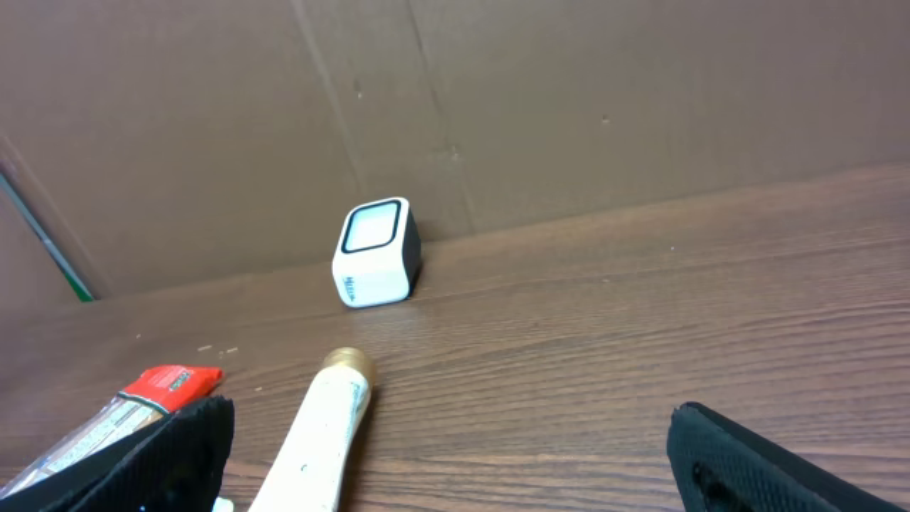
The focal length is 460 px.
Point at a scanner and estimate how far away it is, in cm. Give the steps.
Position in the image: (377, 252)
Edge pixels: (333, 262), (419, 244)
Apparent span = √((419 - 333)² + (262 - 244)²) = 88 px
Physical span ≈ 11.0 cm
Distance from the camera = focal length · physical span / apparent span = 460 · 11.0 / 88 = 57.5 cm
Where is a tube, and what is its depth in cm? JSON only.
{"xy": [320, 433], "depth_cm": 32.4}
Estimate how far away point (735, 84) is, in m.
0.519
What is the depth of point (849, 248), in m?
0.399
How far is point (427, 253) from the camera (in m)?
0.655
